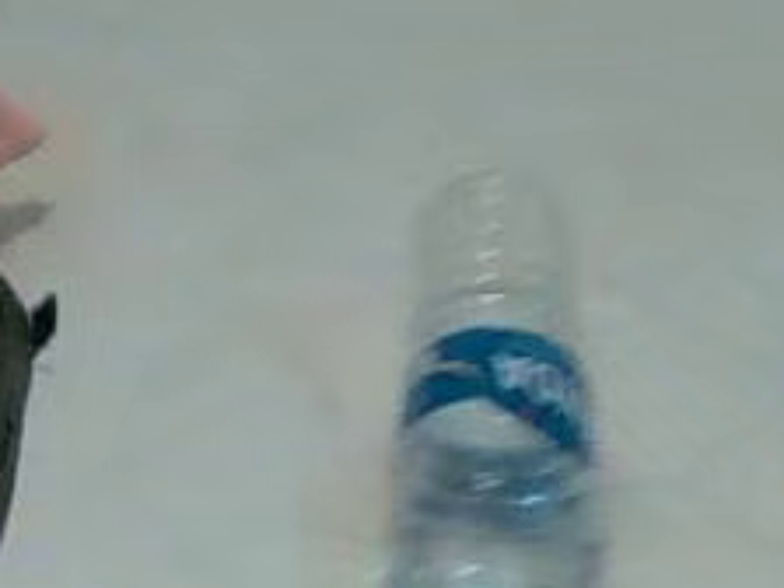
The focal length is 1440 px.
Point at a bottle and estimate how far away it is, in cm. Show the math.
Pixel: (498, 526)
Opposite edges: (400, 449), (589, 449)
Apparent size = 589 - 400 = 189 px
True size ≈ 5.7 cm
Depth = focal length * true size / apparent size = 1440 * 5.7 / 189 = 43.4 cm
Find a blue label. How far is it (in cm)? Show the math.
Pixel: (526, 376)
Opposite edges: (417, 367), (586, 399)
Apparent size = sqrt((586 - 417)^2 + (399 - 367)^2) = 172 px
True size ≈ 5.2 cm
Depth = focal length * true size / apparent size = 1440 * 5.2 / 172 = 43.5 cm
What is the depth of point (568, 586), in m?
0.40
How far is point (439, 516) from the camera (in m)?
0.41
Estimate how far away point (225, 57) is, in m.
0.85
